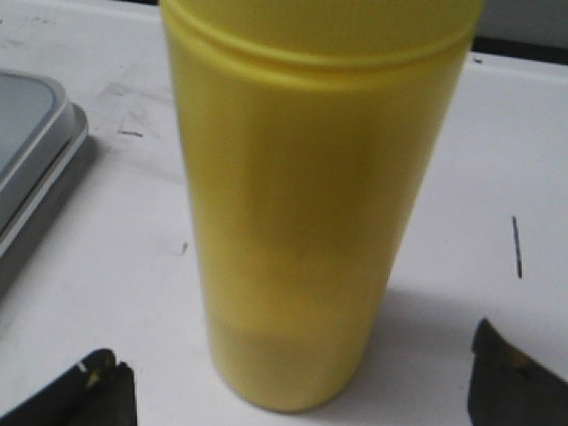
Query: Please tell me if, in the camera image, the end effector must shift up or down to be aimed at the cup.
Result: up
